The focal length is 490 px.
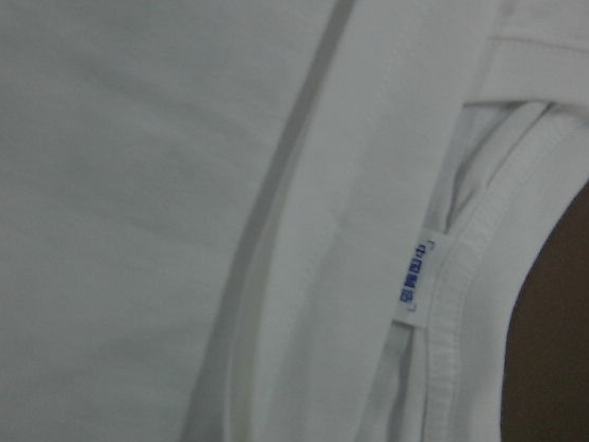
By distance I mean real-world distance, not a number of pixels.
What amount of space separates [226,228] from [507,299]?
93 mm

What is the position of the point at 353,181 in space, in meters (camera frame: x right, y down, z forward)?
(0.017, -0.011, 0.142)

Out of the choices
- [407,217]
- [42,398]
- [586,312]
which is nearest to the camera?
[42,398]

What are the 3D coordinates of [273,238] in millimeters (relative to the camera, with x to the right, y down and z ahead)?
(-6, 5, 138)

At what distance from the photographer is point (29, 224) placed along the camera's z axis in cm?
12.4

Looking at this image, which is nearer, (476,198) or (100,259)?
(100,259)

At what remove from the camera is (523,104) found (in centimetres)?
15.9

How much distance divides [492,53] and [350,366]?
10.6cm

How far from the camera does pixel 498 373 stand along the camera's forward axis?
0.16m

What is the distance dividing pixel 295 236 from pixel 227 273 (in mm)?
21

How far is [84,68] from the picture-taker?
12.7 centimetres

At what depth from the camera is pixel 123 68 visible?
0.13 m

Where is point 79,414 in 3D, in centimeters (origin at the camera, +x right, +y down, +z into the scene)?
(-5.5, 5.0, 12.8)

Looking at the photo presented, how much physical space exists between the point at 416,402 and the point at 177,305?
0.257ft

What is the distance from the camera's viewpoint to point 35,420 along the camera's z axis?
0.411ft

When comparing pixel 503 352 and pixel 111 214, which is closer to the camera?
pixel 111 214

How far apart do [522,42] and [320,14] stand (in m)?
0.07

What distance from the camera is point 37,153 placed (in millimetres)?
124

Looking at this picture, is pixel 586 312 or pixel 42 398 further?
pixel 586 312

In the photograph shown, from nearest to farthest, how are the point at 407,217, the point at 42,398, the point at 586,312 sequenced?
the point at 42,398, the point at 407,217, the point at 586,312

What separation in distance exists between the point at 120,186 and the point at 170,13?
0.159 feet

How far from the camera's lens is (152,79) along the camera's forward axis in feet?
0.43

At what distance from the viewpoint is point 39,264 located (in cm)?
12.5
